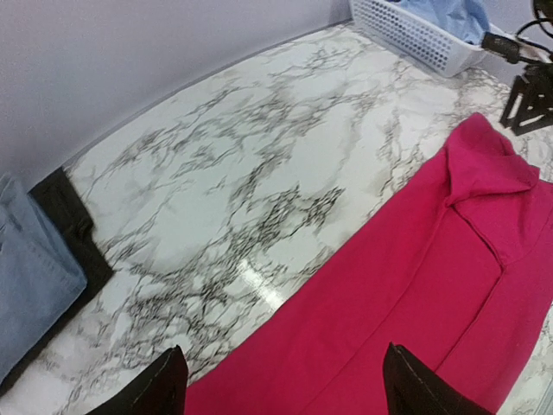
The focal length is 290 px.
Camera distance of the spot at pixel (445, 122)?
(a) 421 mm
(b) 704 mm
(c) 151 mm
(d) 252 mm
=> (a) 421 mm
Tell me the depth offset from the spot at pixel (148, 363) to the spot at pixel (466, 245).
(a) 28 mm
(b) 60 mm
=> (b) 60 mm
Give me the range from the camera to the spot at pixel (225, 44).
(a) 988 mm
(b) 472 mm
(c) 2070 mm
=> (b) 472 mm
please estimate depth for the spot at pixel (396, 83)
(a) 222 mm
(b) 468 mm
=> (b) 468 mm
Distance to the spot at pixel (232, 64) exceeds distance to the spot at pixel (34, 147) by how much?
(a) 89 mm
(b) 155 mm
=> (b) 155 mm
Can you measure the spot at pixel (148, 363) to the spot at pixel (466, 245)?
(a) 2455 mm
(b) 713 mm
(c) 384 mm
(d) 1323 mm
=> (c) 384 mm
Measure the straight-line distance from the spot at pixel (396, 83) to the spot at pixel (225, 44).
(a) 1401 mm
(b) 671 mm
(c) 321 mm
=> (c) 321 mm
